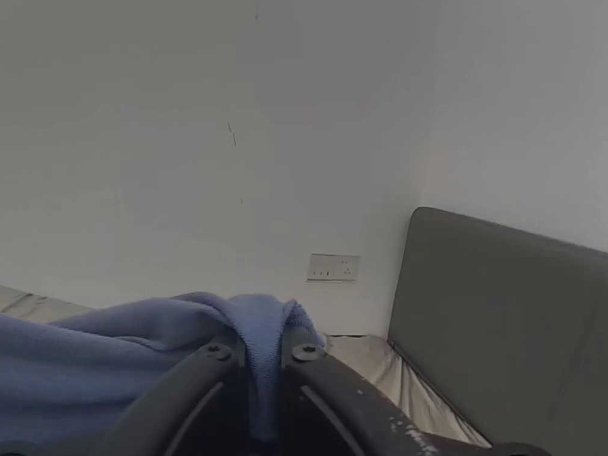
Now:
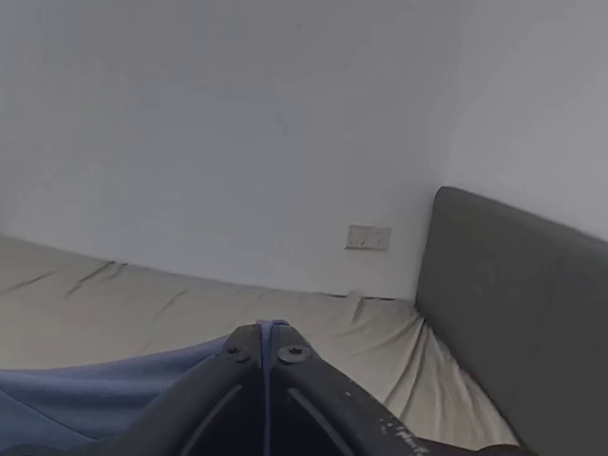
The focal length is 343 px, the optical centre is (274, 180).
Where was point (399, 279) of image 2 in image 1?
[369, 313]
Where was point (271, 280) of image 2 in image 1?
hidden
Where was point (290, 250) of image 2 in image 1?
[241, 284]
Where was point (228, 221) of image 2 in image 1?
[164, 248]
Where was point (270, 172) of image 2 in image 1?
[216, 188]
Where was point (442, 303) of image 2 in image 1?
[420, 337]
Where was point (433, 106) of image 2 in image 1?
[409, 114]
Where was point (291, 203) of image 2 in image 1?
[242, 227]
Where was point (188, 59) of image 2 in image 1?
[123, 49]
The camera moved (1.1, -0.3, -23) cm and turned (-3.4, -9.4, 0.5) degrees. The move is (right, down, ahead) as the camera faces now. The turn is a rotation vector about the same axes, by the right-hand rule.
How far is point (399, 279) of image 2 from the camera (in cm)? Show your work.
Match in image 1: (369, 313)
Lens distortion: too large to triangulate
Estimated depth ~ 133.9 cm
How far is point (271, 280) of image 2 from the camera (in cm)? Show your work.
Match in image 1: hidden, so can't triangulate
Estimated depth ~ 134.4 cm
